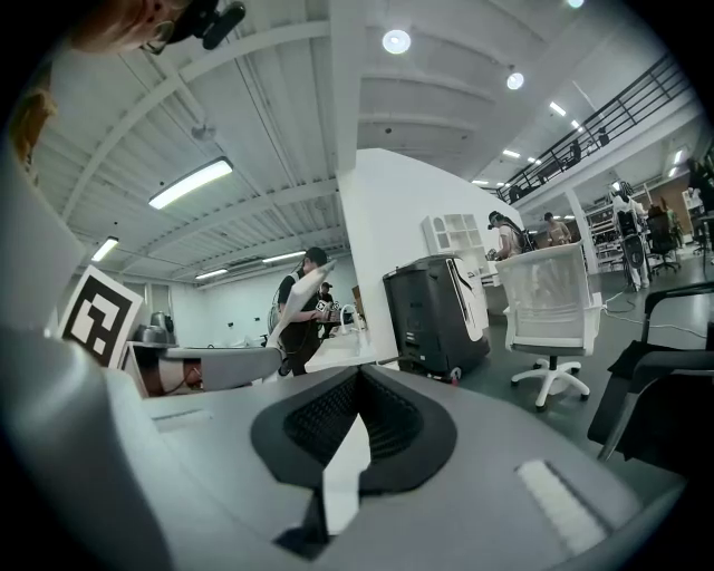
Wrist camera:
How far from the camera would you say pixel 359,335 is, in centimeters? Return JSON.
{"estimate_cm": 126.1}

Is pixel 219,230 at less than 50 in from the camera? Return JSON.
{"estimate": false}

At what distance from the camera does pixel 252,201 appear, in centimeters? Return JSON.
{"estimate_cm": 217.3}

